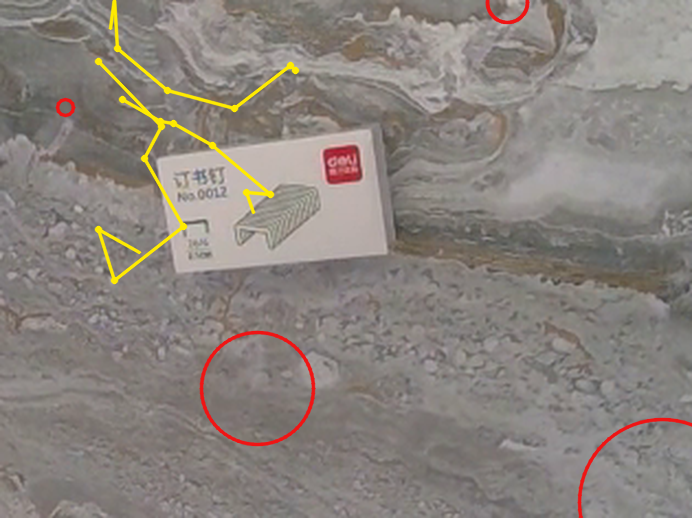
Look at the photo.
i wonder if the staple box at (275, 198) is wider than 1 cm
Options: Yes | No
Yes
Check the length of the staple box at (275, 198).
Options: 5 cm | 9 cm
5 cm
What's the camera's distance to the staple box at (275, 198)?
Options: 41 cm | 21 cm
21 cm
